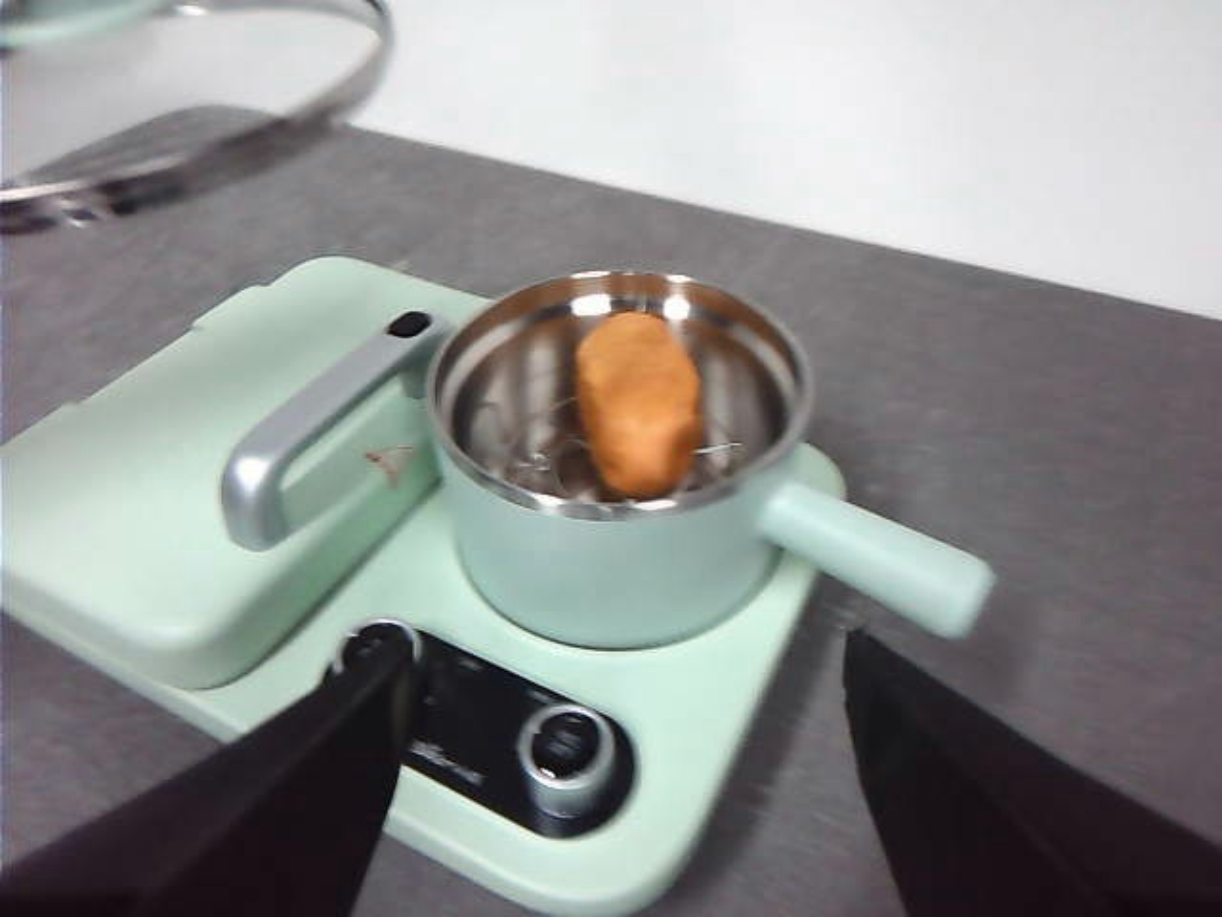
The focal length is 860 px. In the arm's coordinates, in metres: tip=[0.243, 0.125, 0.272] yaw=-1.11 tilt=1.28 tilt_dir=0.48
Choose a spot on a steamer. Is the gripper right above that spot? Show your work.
Steamer: pixel (611, 526)
Going straight down, the gripper lands: below the picture
Gap right in the picture ~ -0.012 m
Gap up in the picture ~ 0.143 m
Picture right, in the arm's axes = (cos(yaw), sin(yaw)) = (cos(-1.11), sin(-1.11)) = (0.445, -0.896)
Picture up, in the arm's axes = (-sin(yaw), cos(yaw)) = (0.896, 0.445)
Move = gap right * picture right + gap up * picture up = -0.012 * (0.445, -0.896) + 0.143 * (0.896, 0.445) = (0.123, 0.074) m
Goal = tip + move = (0.243, 0.125) + (0.123, 0.074) = (0.366, 0.199) m
Distance to move = sqrt(0.123**2 + 0.074**2) = 0.144 m
Lined up (within 0.02 m)? 0.144 >= 0.02, so no
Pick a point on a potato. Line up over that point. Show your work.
Potato: pixel (640, 402)
Going straight down, the gripper lands: below the picture
Gap right in the picture ~ -0.001 m
Gap up in the picture ~ 0.208 m
Picture right, in the arm's axes = (cos(yaw), sin(yaw)) = (cos(-1.11), sin(-1.11)) = (0.445, -0.896)
Picture up, in the arm's axes = (-sin(yaw), cos(yaw)) = (0.896, 0.445)
Move = gap right * picture right + gap up * picture up = -0.001 * (0.445, -0.896) + 0.208 * (0.896, 0.445) = (0.186, 0.093) m
Goal = tip + move = (0.243, 0.125) + (0.186, 0.093) = (0.429, 0.218) m
Distance to move = sqrt(0.186**2 + 0.093**2) = 0.208 m
Lined up to begin with (within 0.02 m)? 0.208 >= 0.02, so no
